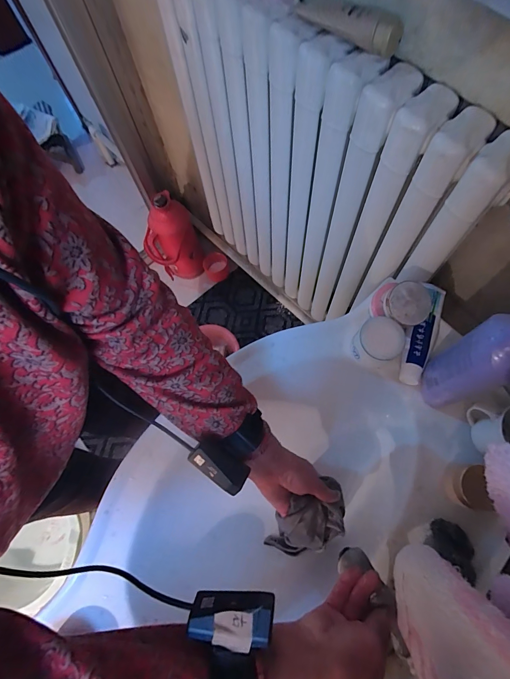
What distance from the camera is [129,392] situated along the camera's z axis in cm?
71.8

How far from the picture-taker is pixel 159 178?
1.461 m

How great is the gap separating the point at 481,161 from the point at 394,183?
12.7cm

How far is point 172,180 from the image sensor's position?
58.20 inches

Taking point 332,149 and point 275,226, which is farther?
point 275,226

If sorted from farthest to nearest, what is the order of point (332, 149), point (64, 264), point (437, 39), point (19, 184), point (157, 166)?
point (157, 166) → point (332, 149) → point (437, 39) → point (64, 264) → point (19, 184)

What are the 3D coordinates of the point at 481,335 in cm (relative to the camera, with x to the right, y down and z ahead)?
(28.1, -0.4, 36.7)

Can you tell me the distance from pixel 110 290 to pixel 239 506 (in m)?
0.454

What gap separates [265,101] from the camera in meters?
0.618

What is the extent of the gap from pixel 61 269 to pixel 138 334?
9.4 cm

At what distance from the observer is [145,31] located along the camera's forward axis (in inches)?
37.27

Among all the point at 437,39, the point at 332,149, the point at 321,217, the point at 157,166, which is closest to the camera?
the point at 437,39

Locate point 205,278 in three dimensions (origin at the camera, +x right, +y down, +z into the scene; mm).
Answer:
(-210, -274, 1548)

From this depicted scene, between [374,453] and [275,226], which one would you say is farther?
[275,226]

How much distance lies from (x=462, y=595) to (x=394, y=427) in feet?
1.261

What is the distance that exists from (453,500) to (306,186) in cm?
67.1

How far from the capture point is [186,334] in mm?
357

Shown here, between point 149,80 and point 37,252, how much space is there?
1.177 meters

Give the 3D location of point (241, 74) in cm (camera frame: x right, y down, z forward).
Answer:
(-1.7, -47.4, 61.5)

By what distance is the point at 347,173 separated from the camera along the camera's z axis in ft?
1.918

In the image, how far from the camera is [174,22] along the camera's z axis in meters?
0.673

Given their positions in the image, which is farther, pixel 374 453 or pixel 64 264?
pixel 374 453

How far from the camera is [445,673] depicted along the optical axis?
19.9 cm
